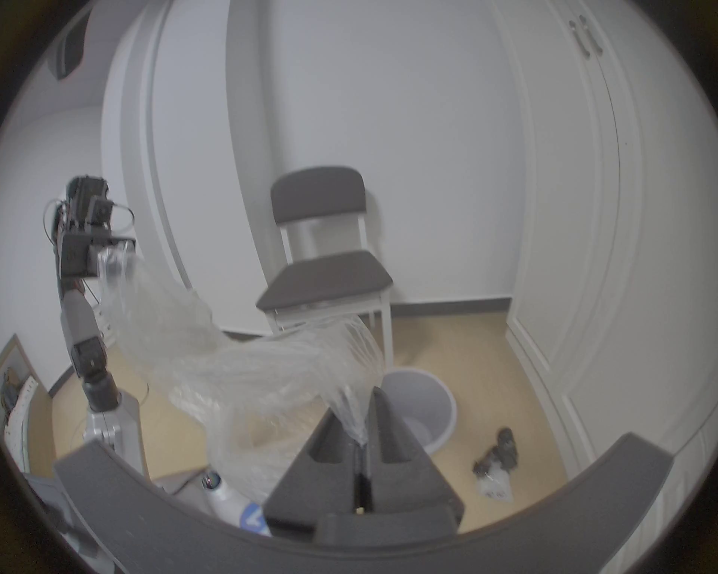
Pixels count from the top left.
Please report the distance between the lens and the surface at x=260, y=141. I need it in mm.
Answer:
698 mm
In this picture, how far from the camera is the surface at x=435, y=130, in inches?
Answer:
25 in
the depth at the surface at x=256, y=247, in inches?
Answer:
29 in
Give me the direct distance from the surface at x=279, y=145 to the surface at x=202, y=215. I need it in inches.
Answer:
19 in
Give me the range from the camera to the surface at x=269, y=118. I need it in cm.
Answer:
71 cm
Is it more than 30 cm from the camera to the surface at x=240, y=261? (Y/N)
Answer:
Y
